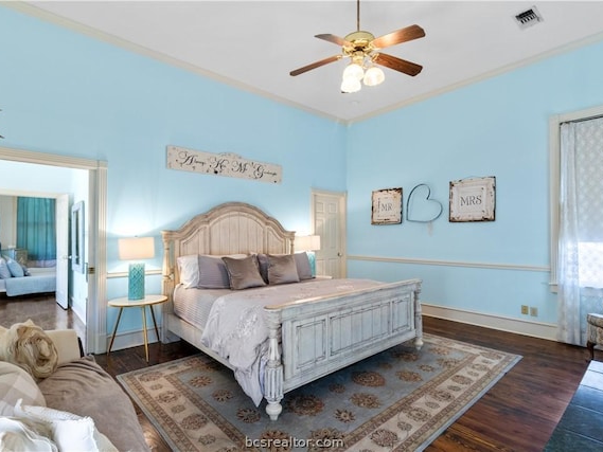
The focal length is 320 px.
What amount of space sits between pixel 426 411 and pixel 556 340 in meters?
2.47

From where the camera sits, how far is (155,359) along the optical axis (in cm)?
326

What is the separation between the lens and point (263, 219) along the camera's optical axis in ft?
15.5

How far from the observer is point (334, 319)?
8.79 ft

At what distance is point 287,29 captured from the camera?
3.37 meters

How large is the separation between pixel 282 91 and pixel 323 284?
298 cm

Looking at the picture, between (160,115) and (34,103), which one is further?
(160,115)

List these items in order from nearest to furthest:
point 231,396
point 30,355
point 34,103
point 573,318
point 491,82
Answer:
point 30,355 < point 231,396 < point 34,103 < point 573,318 < point 491,82

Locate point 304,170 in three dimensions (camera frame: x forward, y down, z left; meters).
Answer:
(5.43, -0.93, -0.05)

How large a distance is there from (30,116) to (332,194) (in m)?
4.26

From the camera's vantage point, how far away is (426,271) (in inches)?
194

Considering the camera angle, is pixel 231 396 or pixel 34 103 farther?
pixel 34 103

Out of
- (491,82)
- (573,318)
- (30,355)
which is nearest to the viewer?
(30,355)

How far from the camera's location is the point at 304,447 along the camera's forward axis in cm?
193

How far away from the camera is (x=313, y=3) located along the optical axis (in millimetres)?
2987

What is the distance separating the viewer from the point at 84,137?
3.31m

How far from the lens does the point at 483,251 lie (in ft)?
14.4

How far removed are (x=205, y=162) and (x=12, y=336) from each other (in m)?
2.89

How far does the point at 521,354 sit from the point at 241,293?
2.96m

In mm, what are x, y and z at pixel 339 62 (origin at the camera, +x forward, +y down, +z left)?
(4050, -2046, -476)

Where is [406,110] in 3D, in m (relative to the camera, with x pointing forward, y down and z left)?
(5.22, -1.86, -1.68)

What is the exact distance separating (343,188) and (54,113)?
4.39 meters
